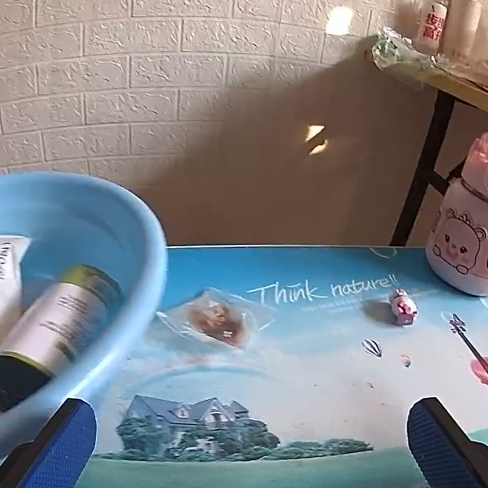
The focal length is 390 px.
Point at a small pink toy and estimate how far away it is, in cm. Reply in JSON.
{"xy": [404, 305], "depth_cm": 31.4}
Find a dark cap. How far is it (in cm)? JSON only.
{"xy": [21, 380], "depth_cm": 14.9}
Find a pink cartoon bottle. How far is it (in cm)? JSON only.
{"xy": [483, 235], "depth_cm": 32.5}
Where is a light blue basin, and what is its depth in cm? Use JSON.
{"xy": [138, 266], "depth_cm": 19.4}
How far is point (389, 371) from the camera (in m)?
0.276
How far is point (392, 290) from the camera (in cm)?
36.0
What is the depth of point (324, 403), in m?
0.248
